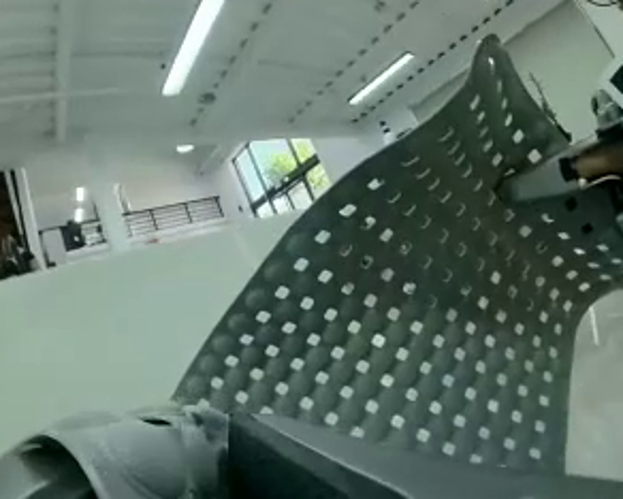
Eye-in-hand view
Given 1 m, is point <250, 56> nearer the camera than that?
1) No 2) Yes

1

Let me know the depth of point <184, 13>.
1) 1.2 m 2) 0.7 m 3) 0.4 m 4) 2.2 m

4

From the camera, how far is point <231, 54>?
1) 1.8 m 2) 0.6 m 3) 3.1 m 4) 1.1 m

3

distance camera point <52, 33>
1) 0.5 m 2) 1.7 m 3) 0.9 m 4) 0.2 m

2

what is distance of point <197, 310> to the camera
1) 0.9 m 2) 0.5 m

2

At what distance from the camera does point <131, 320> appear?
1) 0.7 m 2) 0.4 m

2

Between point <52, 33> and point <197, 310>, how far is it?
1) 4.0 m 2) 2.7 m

2

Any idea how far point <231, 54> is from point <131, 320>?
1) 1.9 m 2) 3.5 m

2

